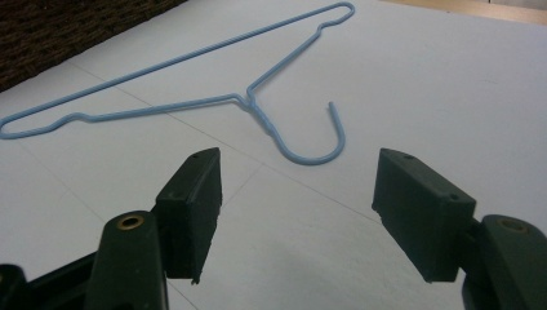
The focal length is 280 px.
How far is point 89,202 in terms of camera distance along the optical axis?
0.187 m

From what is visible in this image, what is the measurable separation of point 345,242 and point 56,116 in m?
0.269

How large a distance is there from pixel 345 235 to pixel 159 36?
0.319 m

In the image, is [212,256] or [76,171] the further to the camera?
[76,171]

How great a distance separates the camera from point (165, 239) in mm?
69

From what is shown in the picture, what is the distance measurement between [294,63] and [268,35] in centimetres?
6.9

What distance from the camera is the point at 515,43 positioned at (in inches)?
10.70

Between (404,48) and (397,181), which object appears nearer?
(397,181)

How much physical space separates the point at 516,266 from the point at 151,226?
0.075m

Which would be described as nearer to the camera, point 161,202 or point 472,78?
point 161,202

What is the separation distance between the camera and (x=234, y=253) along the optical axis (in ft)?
0.511

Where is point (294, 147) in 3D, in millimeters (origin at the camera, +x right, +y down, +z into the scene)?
(16, -5, 204)

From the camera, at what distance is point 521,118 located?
0.678ft

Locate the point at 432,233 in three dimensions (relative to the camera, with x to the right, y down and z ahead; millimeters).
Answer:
(41, 20, 72)

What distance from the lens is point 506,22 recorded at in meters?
0.301

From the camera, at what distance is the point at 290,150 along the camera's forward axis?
0.203m

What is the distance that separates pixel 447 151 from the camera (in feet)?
0.627
